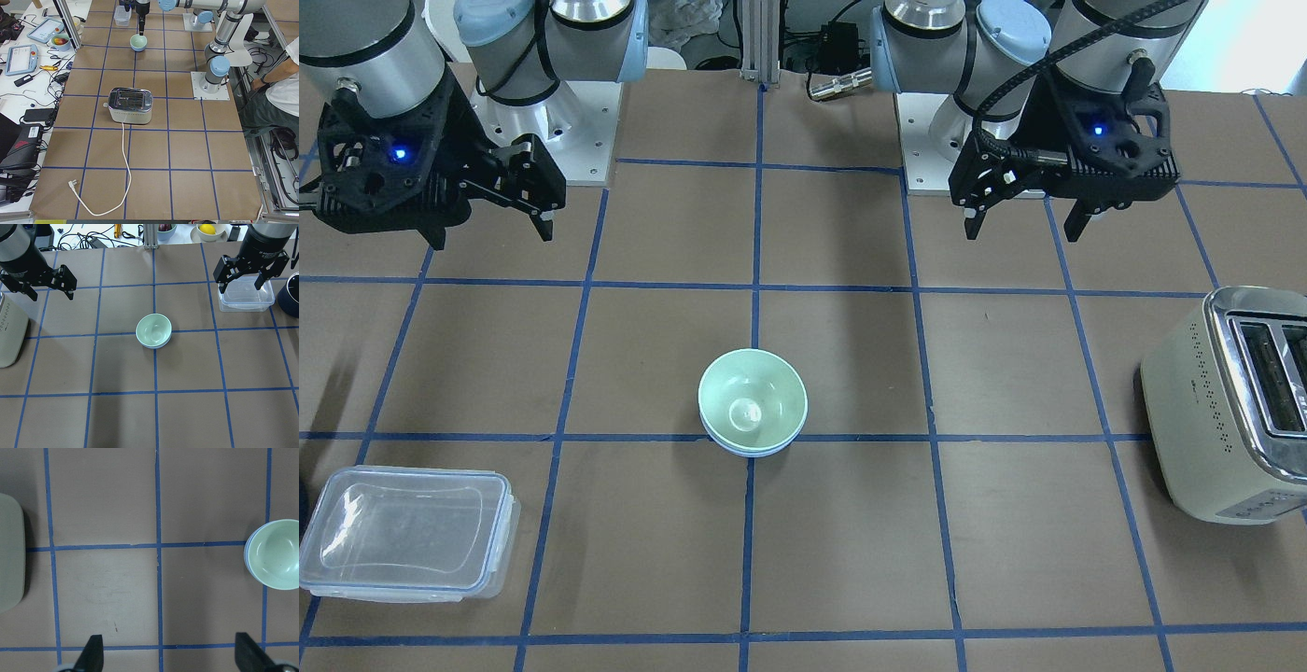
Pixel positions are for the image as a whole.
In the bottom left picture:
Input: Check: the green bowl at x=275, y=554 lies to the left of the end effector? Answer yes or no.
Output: No
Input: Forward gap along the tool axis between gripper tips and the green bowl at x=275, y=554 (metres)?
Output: 0.326 metres along the approach axis.
